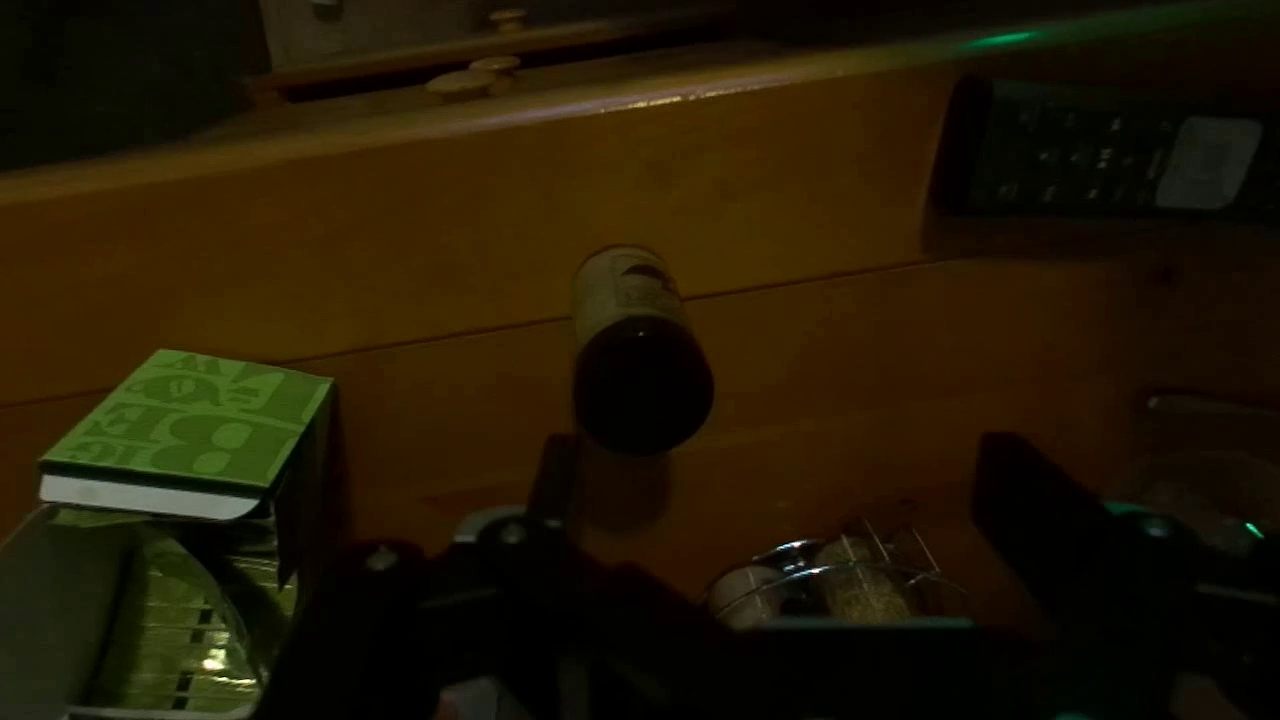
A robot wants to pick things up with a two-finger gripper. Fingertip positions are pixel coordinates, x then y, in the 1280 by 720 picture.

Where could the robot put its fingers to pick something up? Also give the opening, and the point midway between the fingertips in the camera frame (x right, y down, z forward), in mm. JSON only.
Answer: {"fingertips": [[542, 367], [731, 339]], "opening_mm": 69, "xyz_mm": [-3, -4, 264]}

